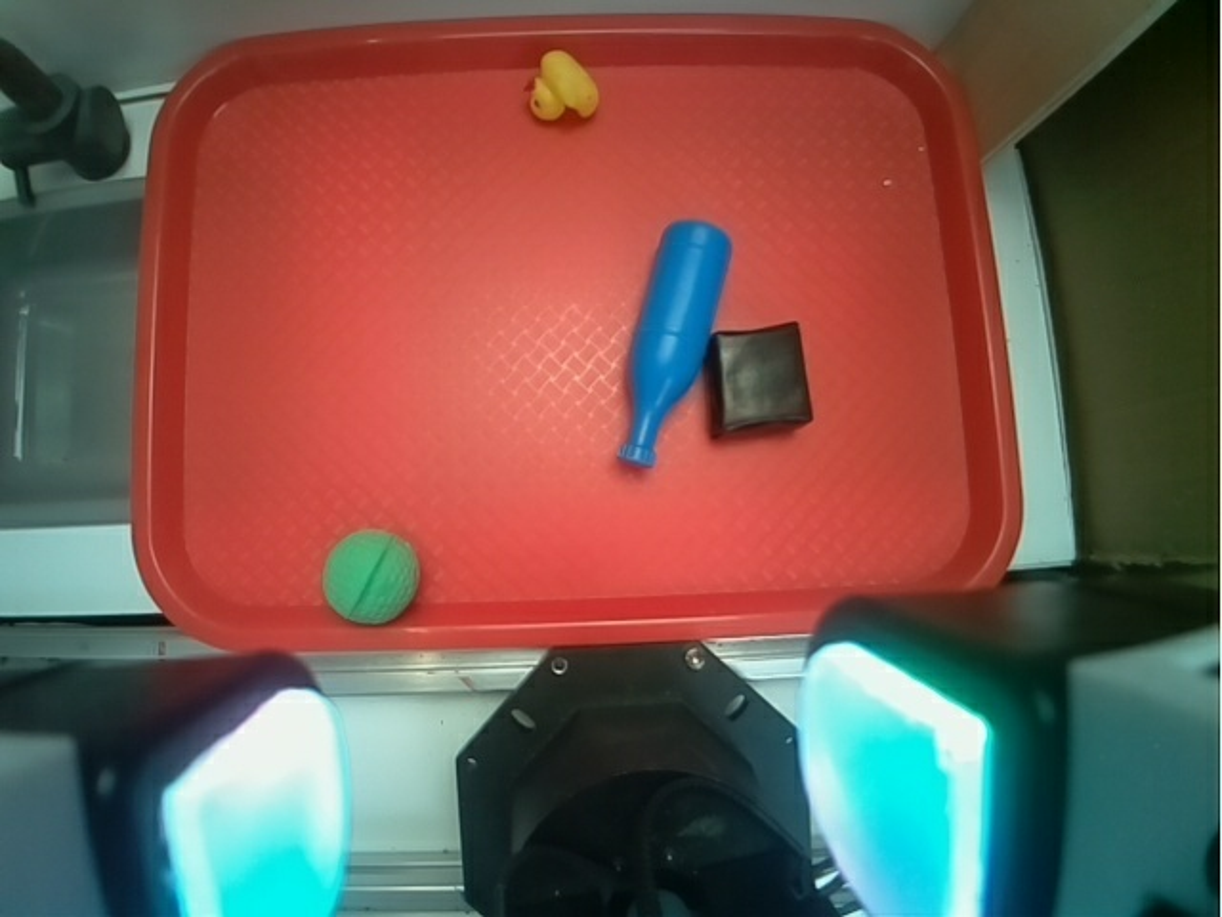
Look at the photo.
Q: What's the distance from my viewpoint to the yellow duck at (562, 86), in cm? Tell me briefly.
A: In this image, the depth of the yellow duck at (562, 86) is roughly 29.6 centimetres.
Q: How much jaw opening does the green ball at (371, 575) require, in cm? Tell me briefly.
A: Measured across, the green ball at (371, 575) comes to 3.8 centimetres.
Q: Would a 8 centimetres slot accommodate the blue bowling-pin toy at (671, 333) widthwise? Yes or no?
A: Yes.
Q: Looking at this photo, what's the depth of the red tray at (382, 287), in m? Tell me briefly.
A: The red tray at (382, 287) is at a depth of 0.302 metres.
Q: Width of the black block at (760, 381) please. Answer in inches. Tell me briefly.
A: To grasp the black block at (760, 381), the gripper must open about 1.7 inches.
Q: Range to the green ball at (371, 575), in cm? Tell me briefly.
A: The range from the camera to the green ball at (371, 575) is 24.8 centimetres.
